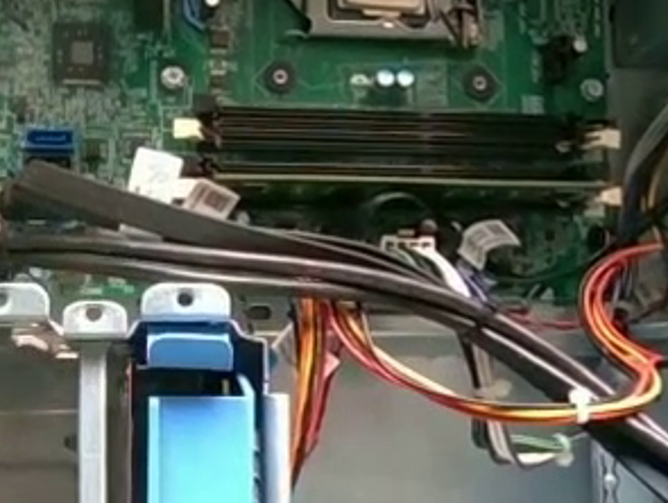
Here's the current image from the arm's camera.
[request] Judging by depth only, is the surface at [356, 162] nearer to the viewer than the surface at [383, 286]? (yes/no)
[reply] no
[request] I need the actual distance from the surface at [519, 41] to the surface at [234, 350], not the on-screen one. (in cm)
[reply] 21.9
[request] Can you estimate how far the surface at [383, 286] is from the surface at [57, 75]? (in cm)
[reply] 14.2
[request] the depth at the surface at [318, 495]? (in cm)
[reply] 33.1
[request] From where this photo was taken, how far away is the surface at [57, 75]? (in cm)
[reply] 31.3
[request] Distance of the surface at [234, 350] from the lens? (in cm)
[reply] 17.9
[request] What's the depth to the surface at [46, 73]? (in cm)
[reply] 31.2
